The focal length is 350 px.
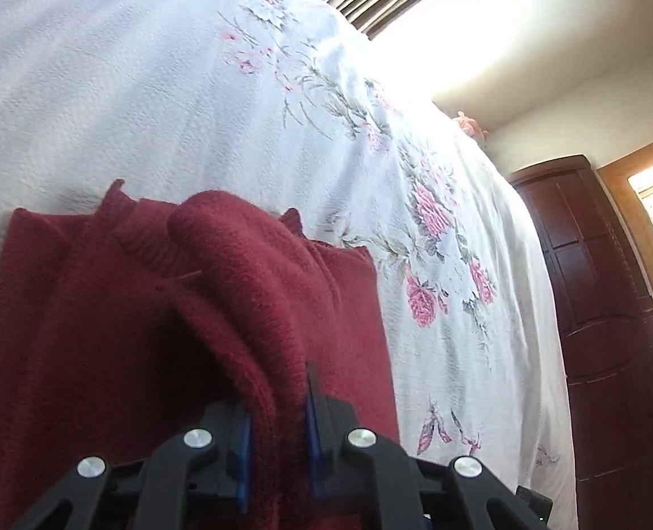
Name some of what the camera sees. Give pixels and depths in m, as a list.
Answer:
- white floral quilted bedspread (96, 66): 0.232 m

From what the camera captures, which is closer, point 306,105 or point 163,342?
point 163,342

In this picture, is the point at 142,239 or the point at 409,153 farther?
the point at 409,153

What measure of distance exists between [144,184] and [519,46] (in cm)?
197.9

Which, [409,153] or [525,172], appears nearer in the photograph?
[409,153]

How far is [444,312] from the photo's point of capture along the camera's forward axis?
52.8cm

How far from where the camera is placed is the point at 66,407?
0.124 meters

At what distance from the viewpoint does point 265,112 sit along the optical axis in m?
0.405

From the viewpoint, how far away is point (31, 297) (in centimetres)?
13.3

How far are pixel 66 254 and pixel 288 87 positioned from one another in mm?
428

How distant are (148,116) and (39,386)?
24.7cm

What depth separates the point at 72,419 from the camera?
0.124 m

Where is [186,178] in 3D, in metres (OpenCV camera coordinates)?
(-0.118, -0.076, 0.275)

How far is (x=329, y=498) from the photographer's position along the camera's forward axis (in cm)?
6.3

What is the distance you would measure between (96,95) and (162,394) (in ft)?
0.831

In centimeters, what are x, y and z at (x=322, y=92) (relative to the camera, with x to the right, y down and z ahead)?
(0.1, -30.1, 55.3)

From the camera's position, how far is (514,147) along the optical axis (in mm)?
1681

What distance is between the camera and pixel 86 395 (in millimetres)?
135
